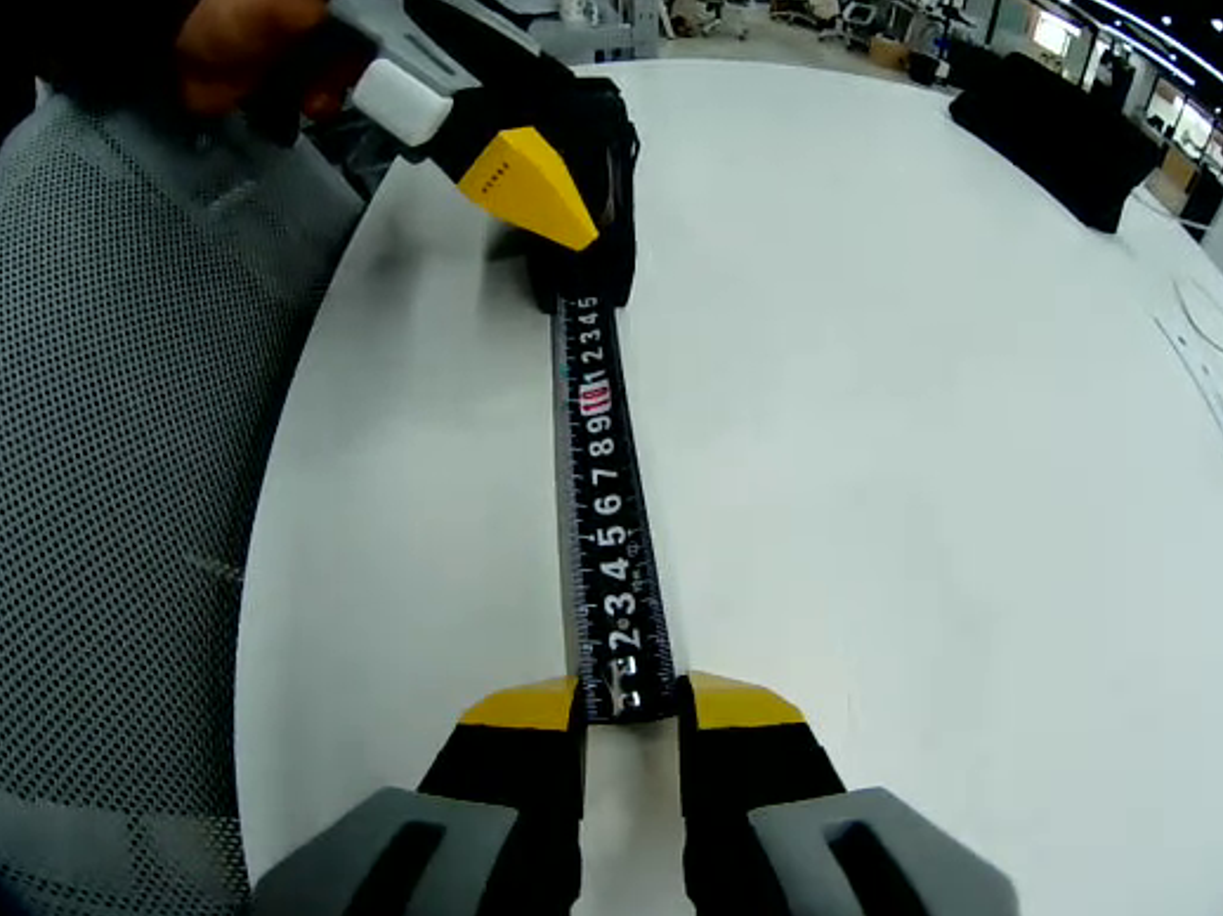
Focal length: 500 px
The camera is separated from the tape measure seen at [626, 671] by 11.5 cm.
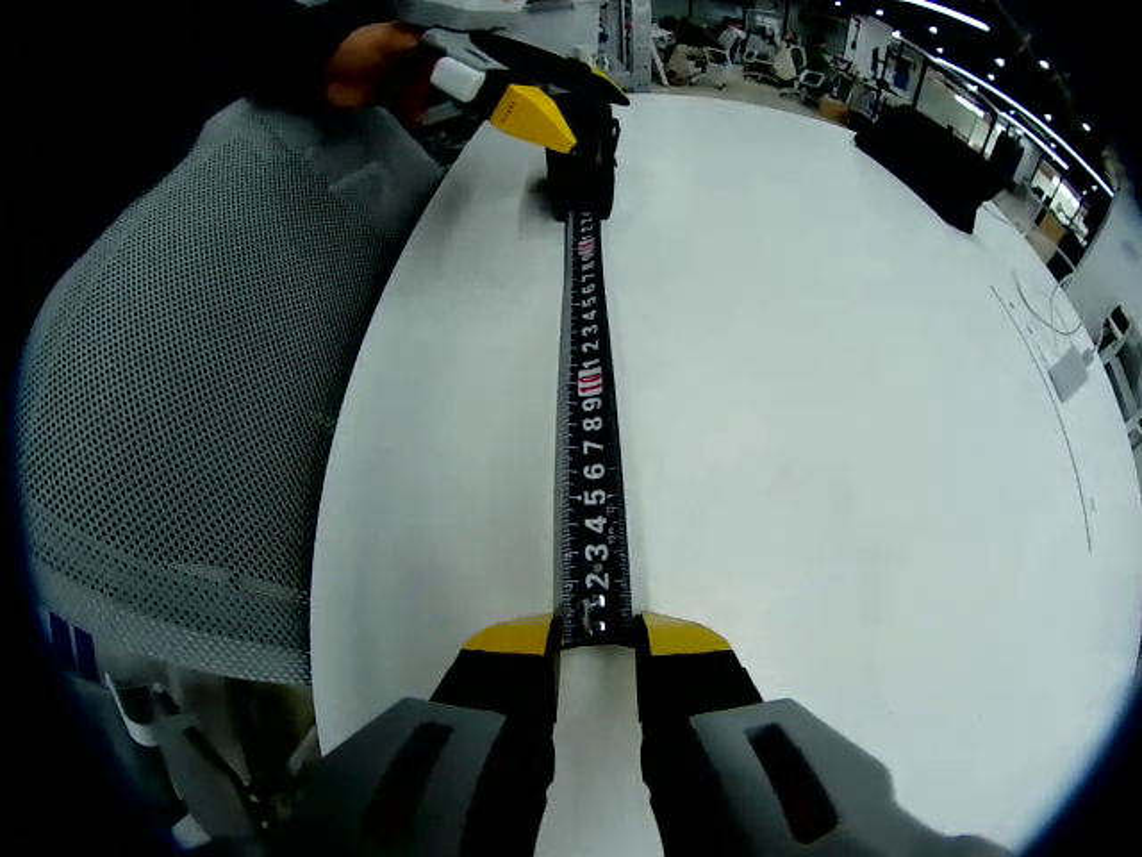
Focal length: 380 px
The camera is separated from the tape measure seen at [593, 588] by 12.0 cm.
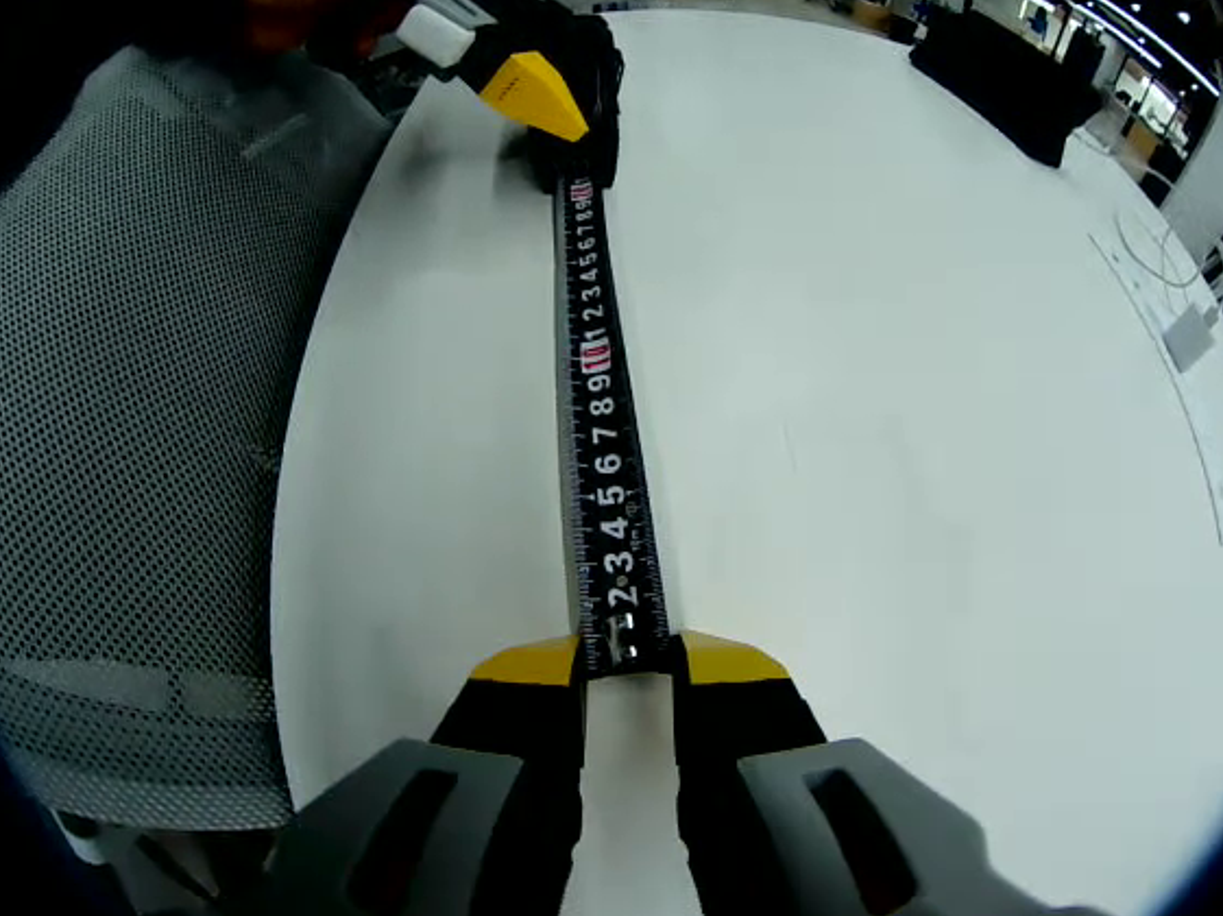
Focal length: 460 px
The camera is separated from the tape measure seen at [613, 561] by 12.6 cm.
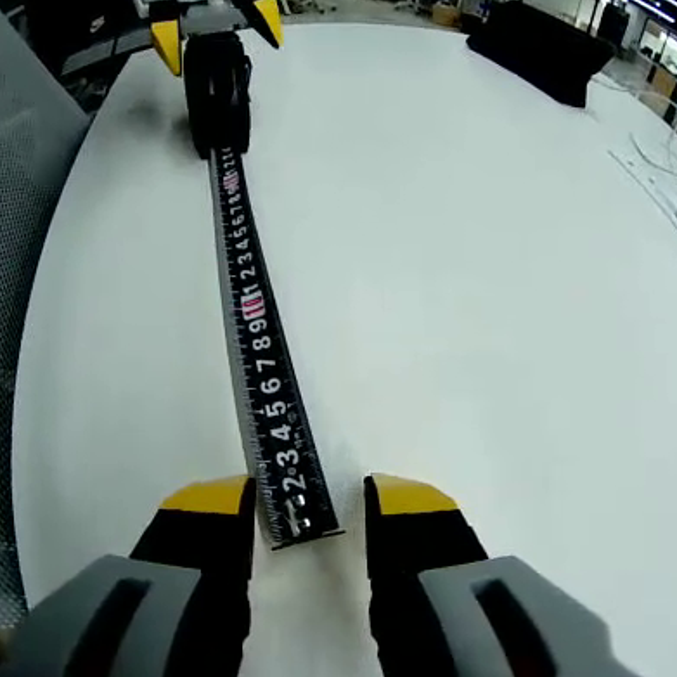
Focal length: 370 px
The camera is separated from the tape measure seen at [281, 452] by 12.7 cm.
